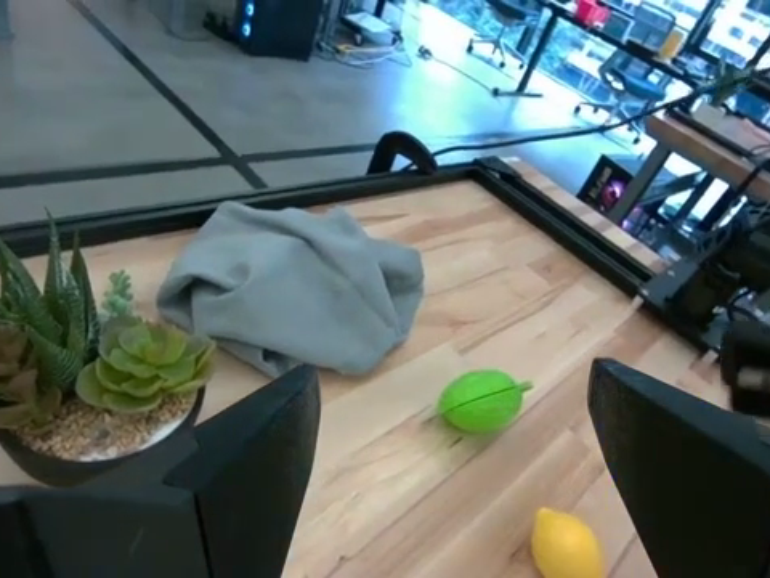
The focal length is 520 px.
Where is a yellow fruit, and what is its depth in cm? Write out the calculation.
Pixel: (565, 545)
Edge pixels: (531, 542), (597, 542)
Span in the image = 597 - 531 = 66 px
True span ≈ 4.2 cm
Depth = focal length × true span / span in the image = 520 × 4.2 / 66 = 33.1 cm
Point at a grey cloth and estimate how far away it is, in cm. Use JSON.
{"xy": [300, 291], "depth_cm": 40.1}
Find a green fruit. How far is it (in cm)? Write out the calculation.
Pixel: (483, 395)
Edge pixels: (450, 384), (514, 416)
Span in the image = √((514 - 450)² + (416 - 384)²) = 72 px
True span ≈ 5.6 cm
Depth = focal length × true span / span in the image = 520 × 5.6 / 72 = 40.4 cm
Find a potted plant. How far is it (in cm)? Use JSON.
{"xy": [90, 376], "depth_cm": 26.4}
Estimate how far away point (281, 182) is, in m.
2.296
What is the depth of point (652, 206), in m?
2.649
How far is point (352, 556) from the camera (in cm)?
31.6
